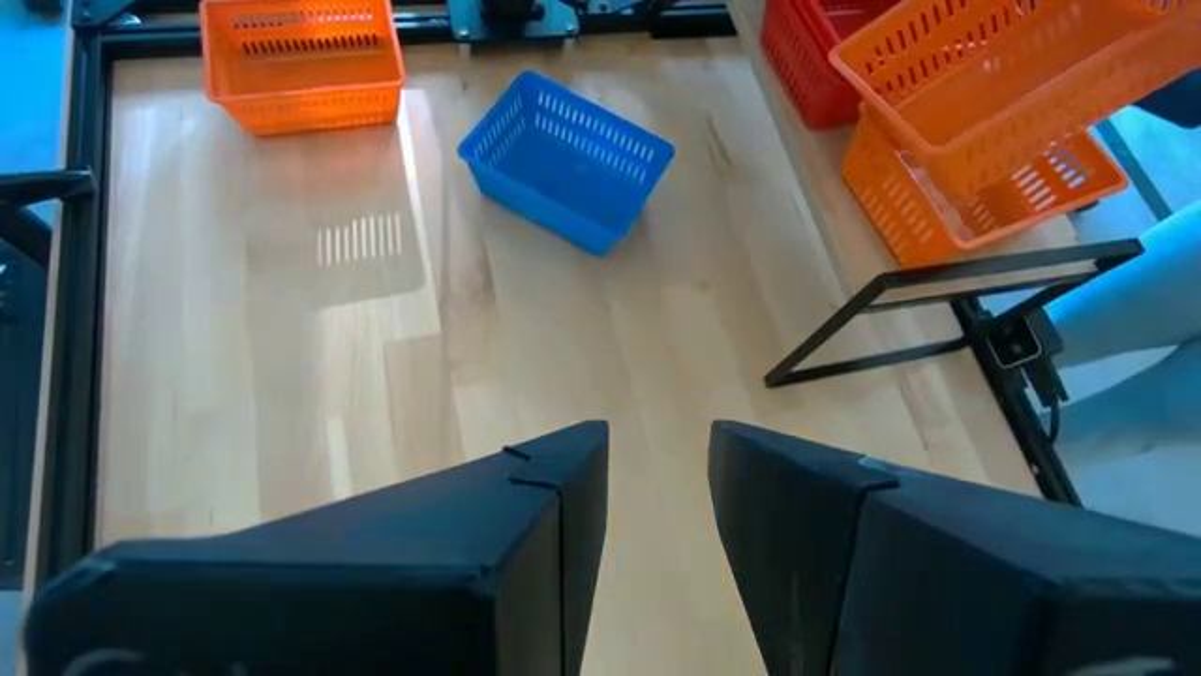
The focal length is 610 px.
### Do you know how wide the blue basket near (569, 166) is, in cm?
About 15.9 centimeters

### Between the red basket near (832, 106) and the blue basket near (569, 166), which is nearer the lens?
The red basket

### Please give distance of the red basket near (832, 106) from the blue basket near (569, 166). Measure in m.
About 0.251 meters

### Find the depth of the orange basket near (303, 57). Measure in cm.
About 57.3 centimeters

